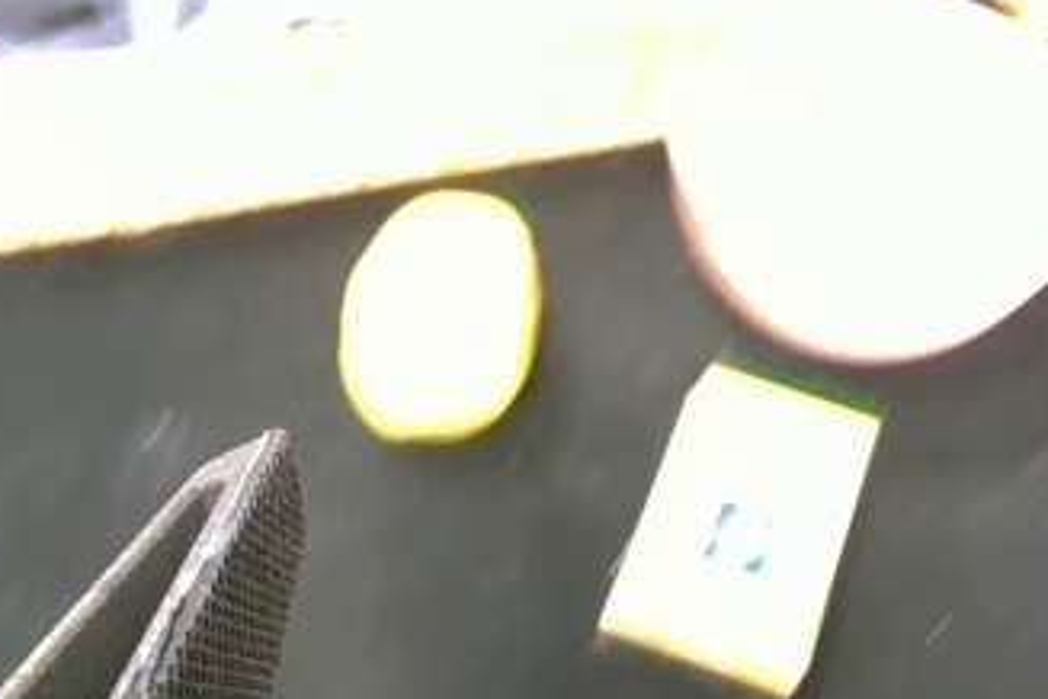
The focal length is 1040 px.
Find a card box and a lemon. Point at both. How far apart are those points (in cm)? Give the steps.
Card box: pixel (738, 530), depth ≈ 31.7 cm
Lemon: pixel (440, 312), depth ≈ 33.2 cm
Offset across the image ≈ 11.6 cm
Depth offset = 33.2 - 31.7 = 1.5 cm
Straight-line distance = sqrt(offset across the image^2 + depth offset^2) = sqrt(11.6^2 + 1.5^2) = 11.7 cm
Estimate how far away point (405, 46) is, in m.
0.370
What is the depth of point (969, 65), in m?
0.394
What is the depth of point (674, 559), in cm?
30.9
